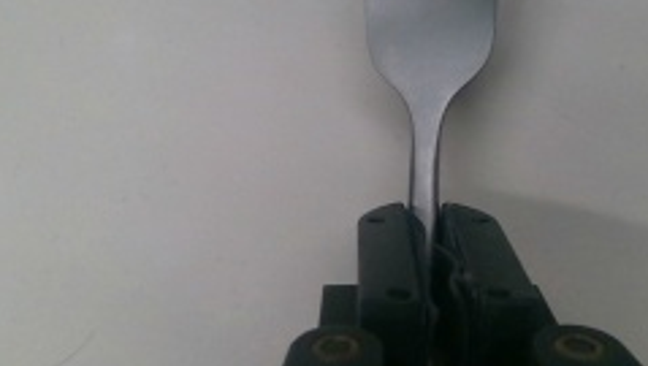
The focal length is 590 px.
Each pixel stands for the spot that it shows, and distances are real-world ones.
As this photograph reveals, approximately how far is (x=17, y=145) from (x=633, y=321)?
147 millimetres

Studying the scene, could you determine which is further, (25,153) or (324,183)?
(25,153)

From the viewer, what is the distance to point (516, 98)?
117 mm

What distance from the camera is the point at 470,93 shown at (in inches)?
4.71

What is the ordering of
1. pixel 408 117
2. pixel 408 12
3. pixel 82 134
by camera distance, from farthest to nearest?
pixel 82 134 > pixel 408 117 > pixel 408 12

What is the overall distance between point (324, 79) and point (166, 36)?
0.04 metres

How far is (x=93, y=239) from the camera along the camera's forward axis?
14.4 centimetres

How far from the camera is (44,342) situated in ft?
0.48

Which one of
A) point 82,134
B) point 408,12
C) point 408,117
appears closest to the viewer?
point 408,12

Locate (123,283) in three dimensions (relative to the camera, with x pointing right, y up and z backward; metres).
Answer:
(-0.046, -0.024, -0.140)

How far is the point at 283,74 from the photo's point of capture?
133mm

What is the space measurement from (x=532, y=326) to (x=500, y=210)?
0.05 meters

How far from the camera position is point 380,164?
0.12 m

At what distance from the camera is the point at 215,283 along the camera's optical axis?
0.437ft

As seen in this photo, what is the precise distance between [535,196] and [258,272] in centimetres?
6.1

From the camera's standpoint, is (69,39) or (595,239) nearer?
(595,239)

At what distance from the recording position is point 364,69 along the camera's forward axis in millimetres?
127

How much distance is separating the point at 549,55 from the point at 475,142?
22mm

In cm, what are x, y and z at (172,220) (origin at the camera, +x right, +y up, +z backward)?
(-3.4, -0.9, -13.8)

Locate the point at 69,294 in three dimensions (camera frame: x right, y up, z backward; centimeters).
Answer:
(-6.0, -2.7, -14.4)

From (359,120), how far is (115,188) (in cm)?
6.1

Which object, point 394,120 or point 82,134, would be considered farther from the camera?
point 82,134

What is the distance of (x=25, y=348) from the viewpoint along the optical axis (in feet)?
0.48
